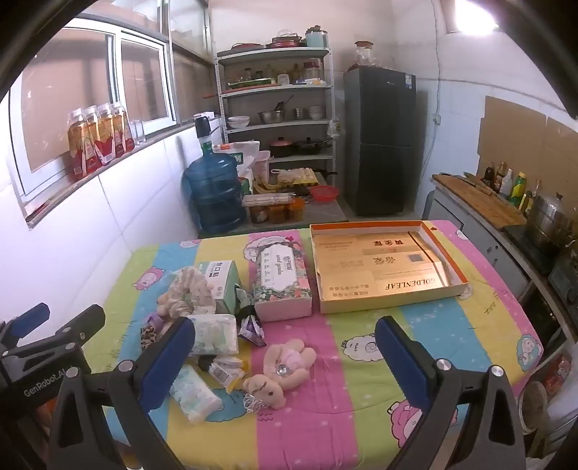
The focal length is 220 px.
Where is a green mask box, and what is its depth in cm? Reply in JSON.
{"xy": [222, 284], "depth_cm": 33.2}
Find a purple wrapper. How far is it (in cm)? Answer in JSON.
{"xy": [253, 331], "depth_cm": 31.2}
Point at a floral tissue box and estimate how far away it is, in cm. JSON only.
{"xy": [282, 286], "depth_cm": 33.2}
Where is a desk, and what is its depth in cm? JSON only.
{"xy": [361, 427], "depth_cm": 20.2}
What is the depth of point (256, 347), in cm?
31.3
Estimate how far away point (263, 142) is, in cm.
205.2
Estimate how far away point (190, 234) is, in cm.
104.1
